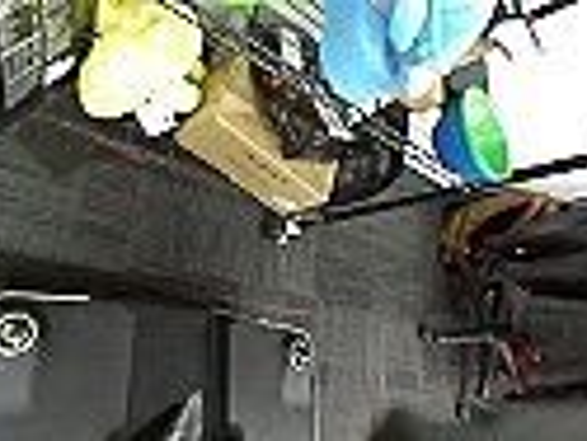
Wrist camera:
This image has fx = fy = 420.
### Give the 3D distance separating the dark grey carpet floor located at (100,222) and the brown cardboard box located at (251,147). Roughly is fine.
0.4 meters

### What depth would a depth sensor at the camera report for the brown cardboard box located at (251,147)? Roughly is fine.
0.8 meters

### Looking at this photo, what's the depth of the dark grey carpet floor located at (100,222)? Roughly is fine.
0.9 meters

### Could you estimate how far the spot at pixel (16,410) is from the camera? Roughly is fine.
0.5 meters

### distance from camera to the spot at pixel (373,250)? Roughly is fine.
1.6 meters

